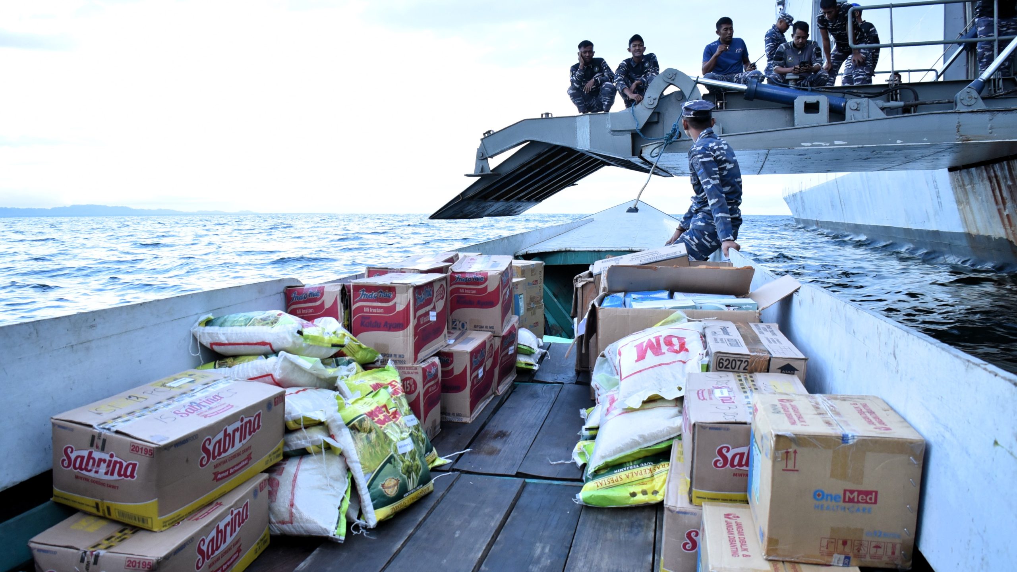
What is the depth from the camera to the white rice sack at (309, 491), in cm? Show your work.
Opposite edges: (325, 451), (325, 536)
Physical span parallel to the image plane ≈ 30.3 cm
Apparent span = 536 - 451 = 85 px
Focal length ≈ 570 px
Distance = focal length * physical span / apparent span = 570 * 30.3 / 85 = 203.2 cm
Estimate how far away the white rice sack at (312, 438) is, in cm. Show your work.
Opposite edges: (283, 447), (340, 445)
Physical span parallel to the image plane ≈ 21.2 cm
Apparent span = sqrt((340 - 283)^2 + (447 - 445)^2) = 57 px
Distance = focal length * physical span / apparent span = 570 * 21.2 / 57 = 212.0 cm
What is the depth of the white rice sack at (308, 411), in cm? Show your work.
Opposite edges: (284, 407), (337, 407)
Physical span parallel to the image plane ≈ 19.9 cm
Apparent span = 337 - 284 = 53 px
Distance = focal length * physical span / apparent span = 570 * 19.9 / 53 = 214.0 cm
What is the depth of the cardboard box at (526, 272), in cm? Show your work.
Opposite edges: (513, 272), (543, 272)
Physical span parallel to the image plane ≈ 27.0 cm
Apparent span = 543 - 513 = 30 px
Distance = focal length * physical span / apparent span = 570 * 27.0 / 30 = 513.0 cm
